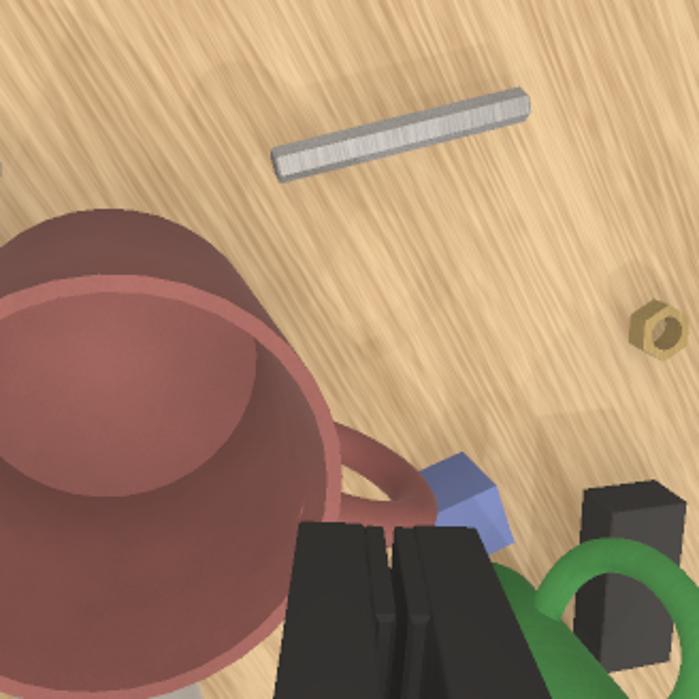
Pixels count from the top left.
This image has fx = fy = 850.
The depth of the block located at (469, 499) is 9.7 in.
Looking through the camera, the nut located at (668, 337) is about 10.8 in away.
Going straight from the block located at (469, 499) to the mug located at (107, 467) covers 4.0 in.
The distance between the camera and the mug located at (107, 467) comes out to 9.3 in.
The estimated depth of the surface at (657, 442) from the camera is 11.4 in.
